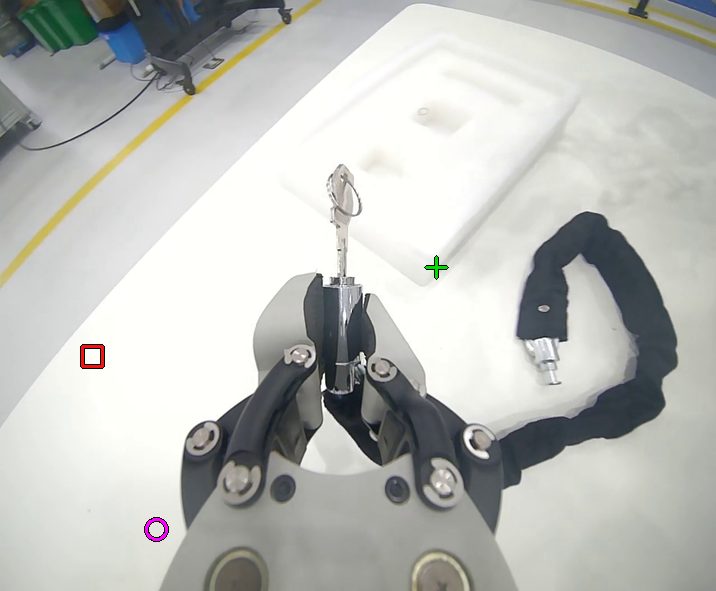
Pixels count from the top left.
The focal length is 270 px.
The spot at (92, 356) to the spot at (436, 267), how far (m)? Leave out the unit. 0.322
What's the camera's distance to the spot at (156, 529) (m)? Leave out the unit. 0.181
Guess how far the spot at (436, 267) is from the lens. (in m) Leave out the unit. 0.219
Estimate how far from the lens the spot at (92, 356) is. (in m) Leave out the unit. 0.238
